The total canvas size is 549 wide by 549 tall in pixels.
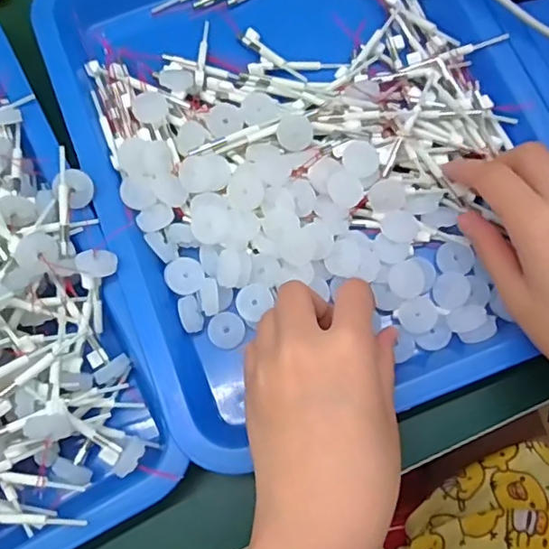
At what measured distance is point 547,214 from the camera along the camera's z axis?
269 mm

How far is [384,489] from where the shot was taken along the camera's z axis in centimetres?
23.5

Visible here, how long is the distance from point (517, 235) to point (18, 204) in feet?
0.850

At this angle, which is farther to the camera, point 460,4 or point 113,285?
point 460,4

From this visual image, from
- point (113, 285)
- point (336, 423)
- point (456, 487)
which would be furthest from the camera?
point (456, 487)

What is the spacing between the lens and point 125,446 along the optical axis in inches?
11.66

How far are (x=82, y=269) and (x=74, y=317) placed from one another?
0.032 meters

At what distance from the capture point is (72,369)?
0.309 meters

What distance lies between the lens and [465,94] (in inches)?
13.90

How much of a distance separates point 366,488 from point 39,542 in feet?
0.556

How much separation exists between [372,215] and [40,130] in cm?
20.3

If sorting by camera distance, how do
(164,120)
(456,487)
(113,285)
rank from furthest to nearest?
1. (456,487)
2. (164,120)
3. (113,285)

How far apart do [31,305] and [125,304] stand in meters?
0.049

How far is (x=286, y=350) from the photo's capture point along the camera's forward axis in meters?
0.256

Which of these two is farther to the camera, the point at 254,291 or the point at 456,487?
the point at 456,487

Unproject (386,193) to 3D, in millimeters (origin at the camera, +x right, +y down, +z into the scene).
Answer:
(64, -46, 333)

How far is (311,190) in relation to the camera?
1.073 feet

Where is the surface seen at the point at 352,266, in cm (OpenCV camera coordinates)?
(4.4, -0.4, 32.5)

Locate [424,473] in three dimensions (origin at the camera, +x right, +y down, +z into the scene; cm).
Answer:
(17.5, 23.1, 65.9)

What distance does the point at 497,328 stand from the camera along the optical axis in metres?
0.315

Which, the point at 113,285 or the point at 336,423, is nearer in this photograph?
the point at 336,423

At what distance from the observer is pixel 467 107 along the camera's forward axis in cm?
33.4

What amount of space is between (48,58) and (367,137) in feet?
0.651
